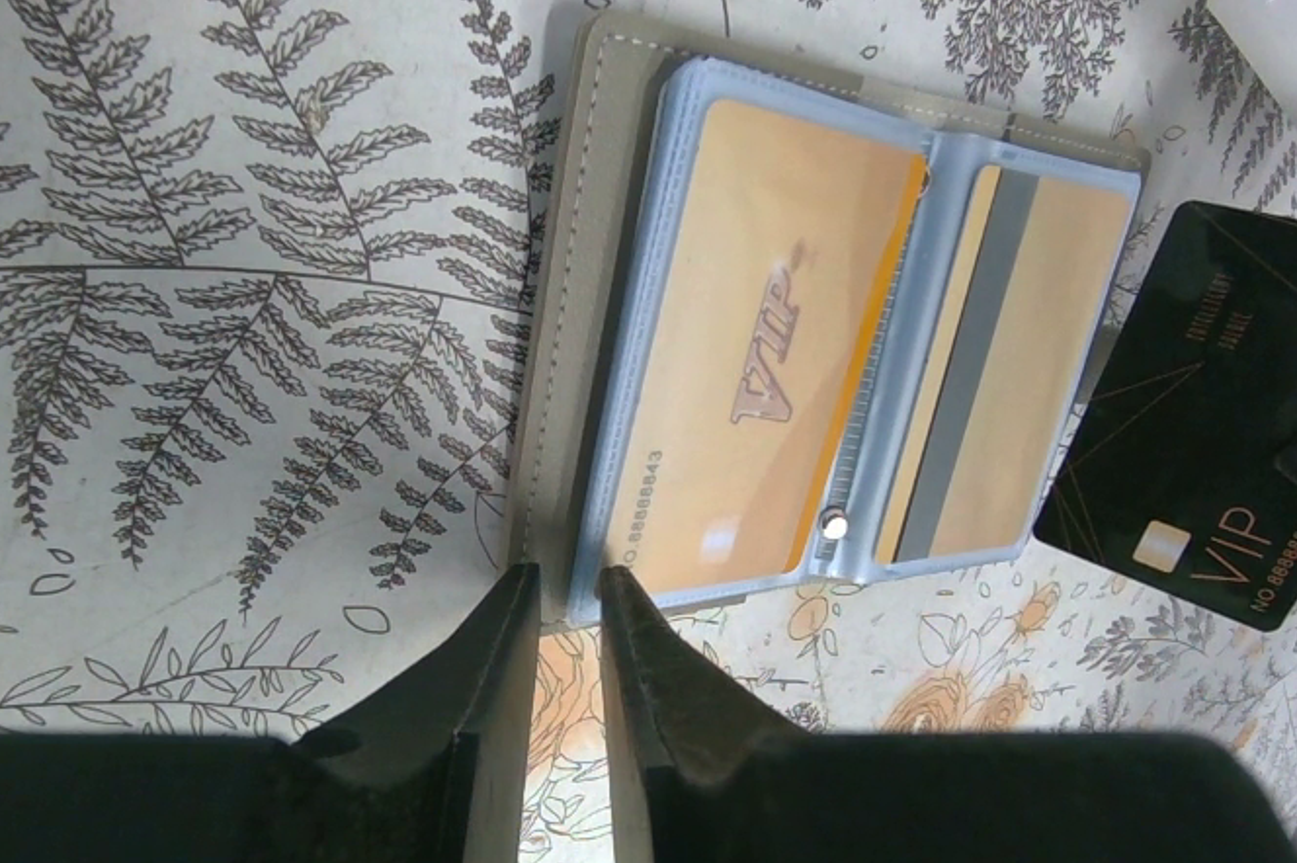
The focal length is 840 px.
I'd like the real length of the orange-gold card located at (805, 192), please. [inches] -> About 3.3 inches
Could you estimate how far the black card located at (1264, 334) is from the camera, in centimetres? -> About 17.9 centimetres
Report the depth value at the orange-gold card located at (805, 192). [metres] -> About 0.137 metres
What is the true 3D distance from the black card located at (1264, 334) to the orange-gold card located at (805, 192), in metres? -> About 0.119 metres
